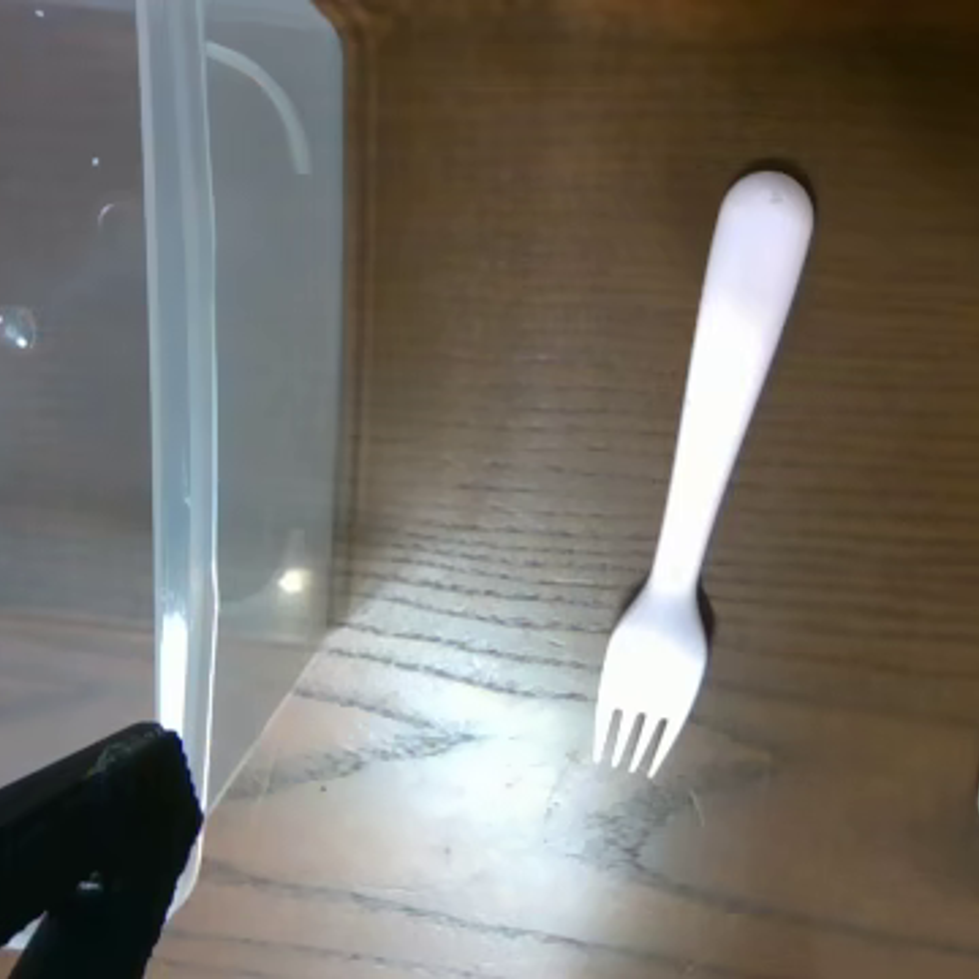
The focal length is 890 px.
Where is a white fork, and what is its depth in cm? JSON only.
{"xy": [654, 664], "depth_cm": 22.6}
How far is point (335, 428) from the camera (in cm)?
22.6
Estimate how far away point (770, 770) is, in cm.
24.0
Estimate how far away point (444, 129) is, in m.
0.208
